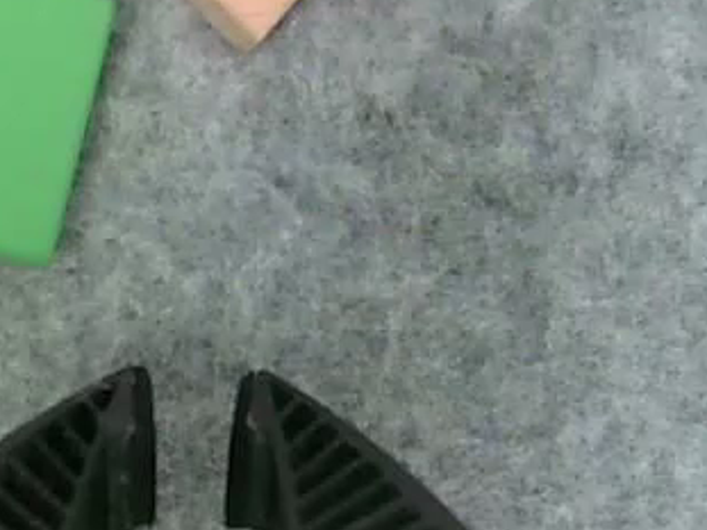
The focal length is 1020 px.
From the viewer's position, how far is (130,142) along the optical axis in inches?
5.17

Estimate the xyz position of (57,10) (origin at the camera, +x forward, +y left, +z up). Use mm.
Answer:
(121, 36, 31)

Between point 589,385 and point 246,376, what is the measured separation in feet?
0.178

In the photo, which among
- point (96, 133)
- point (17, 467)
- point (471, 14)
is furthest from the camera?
point (471, 14)

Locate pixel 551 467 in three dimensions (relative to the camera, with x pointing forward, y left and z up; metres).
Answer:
(0.152, -0.028, -0.029)

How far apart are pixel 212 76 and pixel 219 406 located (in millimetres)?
44

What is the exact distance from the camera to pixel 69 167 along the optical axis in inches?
4.73

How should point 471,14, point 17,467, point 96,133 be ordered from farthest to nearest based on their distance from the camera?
point 471,14 > point 96,133 > point 17,467

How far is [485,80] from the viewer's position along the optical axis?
151mm

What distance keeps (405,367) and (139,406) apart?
0.043 meters

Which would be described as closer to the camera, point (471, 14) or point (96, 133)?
point (96, 133)

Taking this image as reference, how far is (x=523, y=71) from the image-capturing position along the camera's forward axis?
0.503 ft

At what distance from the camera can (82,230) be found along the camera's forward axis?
0.129 m

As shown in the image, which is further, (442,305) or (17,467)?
(442,305)

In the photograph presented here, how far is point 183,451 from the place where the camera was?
5.21 inches

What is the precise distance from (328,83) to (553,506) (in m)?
0.068

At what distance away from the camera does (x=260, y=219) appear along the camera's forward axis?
0.137 metres

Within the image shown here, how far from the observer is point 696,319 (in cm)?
16.3

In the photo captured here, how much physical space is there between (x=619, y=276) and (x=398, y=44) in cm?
4.8

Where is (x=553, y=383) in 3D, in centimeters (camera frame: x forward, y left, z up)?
(15.3, -2.9, -1.7)

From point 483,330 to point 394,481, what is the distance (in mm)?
47

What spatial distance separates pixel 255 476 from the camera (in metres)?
0.114
